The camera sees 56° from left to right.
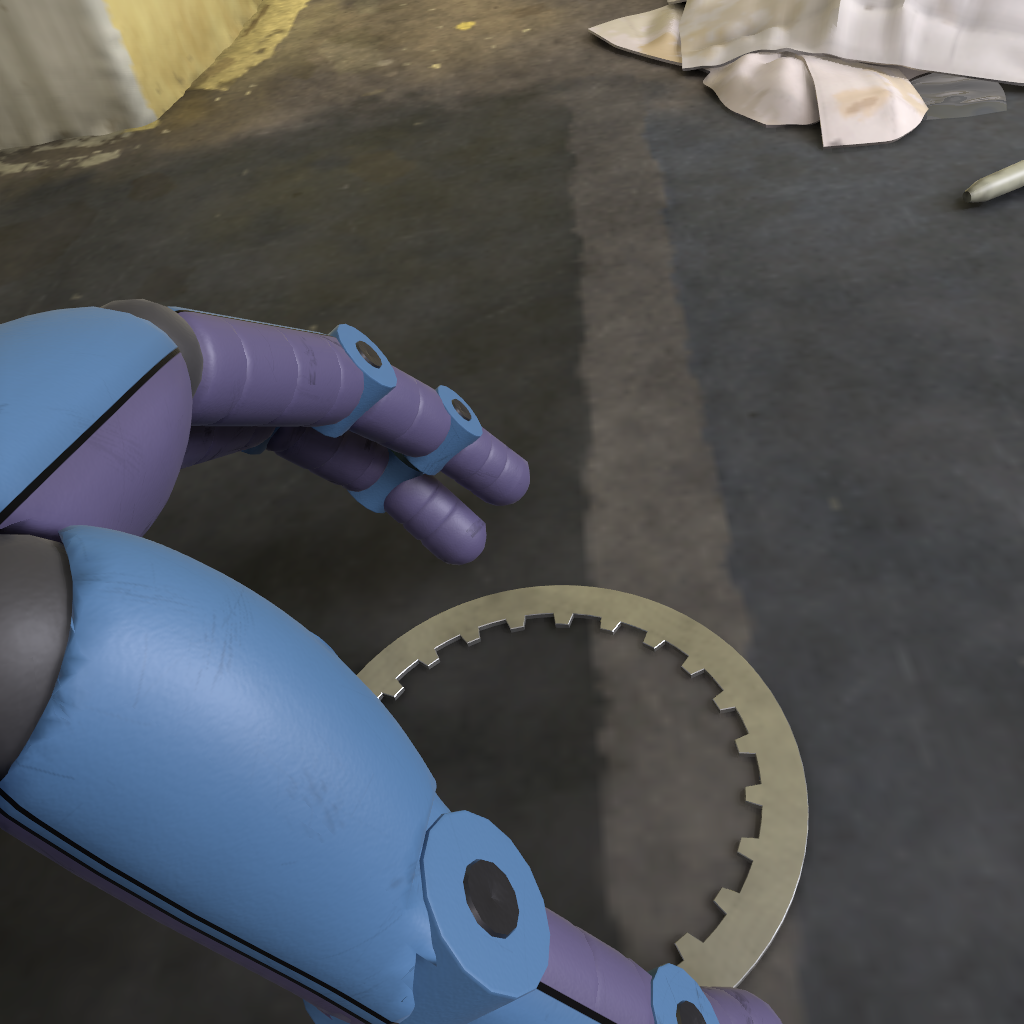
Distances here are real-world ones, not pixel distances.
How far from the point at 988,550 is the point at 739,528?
0.059 metres

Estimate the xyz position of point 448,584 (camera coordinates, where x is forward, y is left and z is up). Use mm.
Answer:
(252, 17, -19)

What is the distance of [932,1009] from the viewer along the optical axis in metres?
0.167

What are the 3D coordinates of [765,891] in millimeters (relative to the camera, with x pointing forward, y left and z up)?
(184, -48, -73)

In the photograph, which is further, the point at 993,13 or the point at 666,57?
the point at 666,57

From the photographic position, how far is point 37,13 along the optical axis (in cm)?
46.8

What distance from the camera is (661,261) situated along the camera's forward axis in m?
0.346

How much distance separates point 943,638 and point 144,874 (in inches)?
7.39

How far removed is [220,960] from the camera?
191 mm

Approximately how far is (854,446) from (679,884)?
135mm

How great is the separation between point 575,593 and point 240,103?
0.392m

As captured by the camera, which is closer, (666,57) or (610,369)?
(610,369)

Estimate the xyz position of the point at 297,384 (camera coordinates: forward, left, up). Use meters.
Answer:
(0.158, 0.035, 0.021)

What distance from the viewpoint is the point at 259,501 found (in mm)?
286

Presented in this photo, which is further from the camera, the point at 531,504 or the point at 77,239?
the point at 77,239

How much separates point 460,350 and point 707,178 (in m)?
0.136

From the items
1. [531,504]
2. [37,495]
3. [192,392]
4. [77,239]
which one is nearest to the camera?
[37,495]

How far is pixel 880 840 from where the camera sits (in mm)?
189

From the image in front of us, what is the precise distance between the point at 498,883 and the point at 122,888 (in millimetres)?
40

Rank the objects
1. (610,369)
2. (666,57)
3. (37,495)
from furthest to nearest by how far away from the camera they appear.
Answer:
(666,57) > (610,369) > (37,495)

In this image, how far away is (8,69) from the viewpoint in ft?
1.595

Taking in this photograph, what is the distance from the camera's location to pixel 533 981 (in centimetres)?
10.3

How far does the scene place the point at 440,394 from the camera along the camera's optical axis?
206mm
